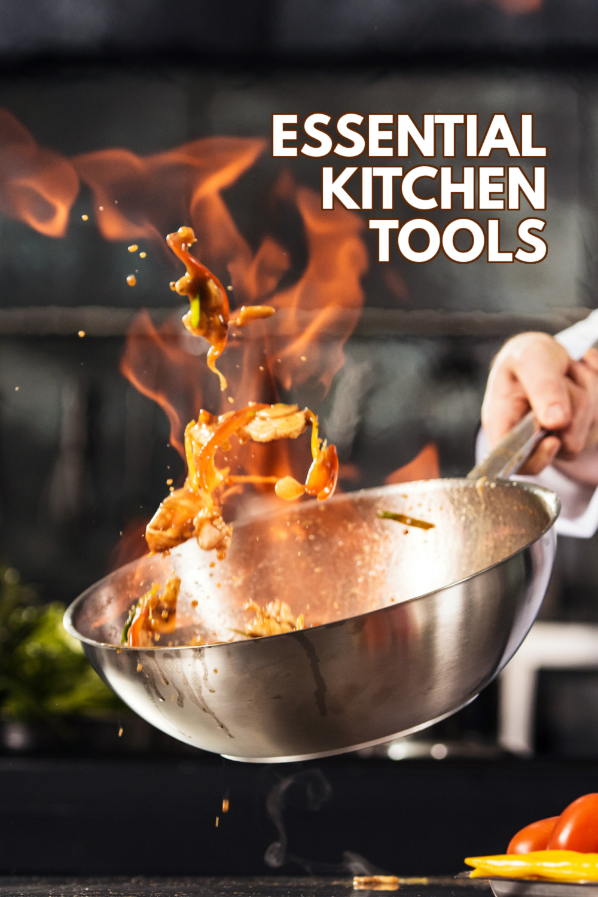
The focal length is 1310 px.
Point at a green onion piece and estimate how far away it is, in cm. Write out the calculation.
Location: (404, 519)
Opposite edges: (375, 512), (434, 527)
Span in pixels = sqrt((434 - 375)**2 + (527 - 512)**2) = 61 px
Actual span ~ 3.9 cm
Distance from the camera = focal length * actual span / span in pixels = 1310 * 3.9 / 61 = 83.8 cm
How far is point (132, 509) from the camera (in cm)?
124.8
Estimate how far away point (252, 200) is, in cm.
124.2
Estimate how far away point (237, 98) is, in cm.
123.5
